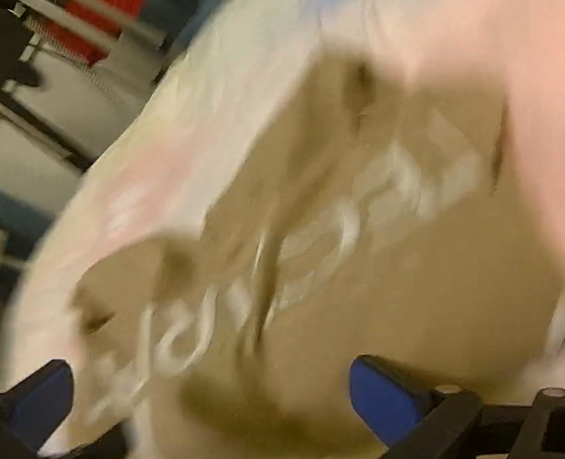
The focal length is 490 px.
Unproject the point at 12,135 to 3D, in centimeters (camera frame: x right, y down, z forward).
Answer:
(-104.2, -38.6, 168.9)

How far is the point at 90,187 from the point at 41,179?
4.581 feet

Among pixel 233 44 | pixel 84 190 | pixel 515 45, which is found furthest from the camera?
pixel 84 190

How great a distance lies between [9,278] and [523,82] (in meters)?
2.07

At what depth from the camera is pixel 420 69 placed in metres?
0.28

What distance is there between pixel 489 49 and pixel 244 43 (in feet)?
1.01

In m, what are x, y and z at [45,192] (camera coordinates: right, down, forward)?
(-0.979, -0.164, 1.873)

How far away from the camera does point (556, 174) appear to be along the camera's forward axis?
7.27 inches

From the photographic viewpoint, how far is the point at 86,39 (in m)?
1.00

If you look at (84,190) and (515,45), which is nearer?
(515,45)

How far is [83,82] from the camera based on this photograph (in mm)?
1610

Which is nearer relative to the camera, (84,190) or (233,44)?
(233,44)

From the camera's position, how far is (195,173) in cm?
43.8

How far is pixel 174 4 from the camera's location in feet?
4.76

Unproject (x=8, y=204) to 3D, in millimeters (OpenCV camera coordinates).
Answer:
(-1124, -115, 1799)

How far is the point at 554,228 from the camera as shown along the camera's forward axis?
176mm

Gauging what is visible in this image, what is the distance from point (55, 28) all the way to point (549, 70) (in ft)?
3.70

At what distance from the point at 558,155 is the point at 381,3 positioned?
0.21 metres

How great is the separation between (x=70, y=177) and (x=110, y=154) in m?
1.37

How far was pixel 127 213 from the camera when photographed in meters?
0.51

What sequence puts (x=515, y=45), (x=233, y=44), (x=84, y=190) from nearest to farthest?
(x=515, y=45)
(x=233, y=44)
(x=84, y=190)

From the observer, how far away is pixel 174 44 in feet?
4.20
